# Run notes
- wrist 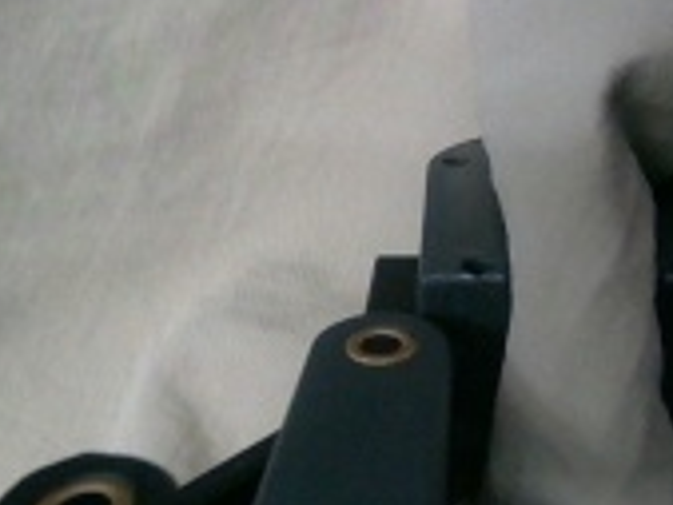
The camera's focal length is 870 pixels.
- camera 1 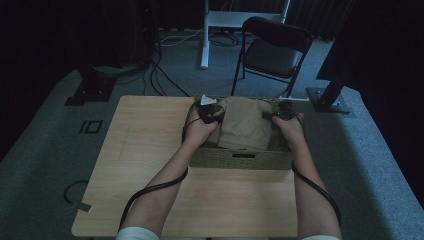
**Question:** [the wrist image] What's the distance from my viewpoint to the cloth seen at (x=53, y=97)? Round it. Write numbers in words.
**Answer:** fourteen centimetres

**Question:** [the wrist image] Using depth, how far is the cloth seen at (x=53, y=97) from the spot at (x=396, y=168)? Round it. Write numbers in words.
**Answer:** six centimetres

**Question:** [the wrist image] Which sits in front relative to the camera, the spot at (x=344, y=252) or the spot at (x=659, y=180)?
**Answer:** the spot at (x=659, y=180)

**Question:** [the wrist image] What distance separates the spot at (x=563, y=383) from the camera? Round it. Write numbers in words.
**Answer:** seven centimetres

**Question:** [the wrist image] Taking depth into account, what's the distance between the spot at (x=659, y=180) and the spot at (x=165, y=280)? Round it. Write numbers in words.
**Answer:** eight centimetres

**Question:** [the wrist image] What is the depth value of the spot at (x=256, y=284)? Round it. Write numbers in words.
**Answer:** thirteen centimetres

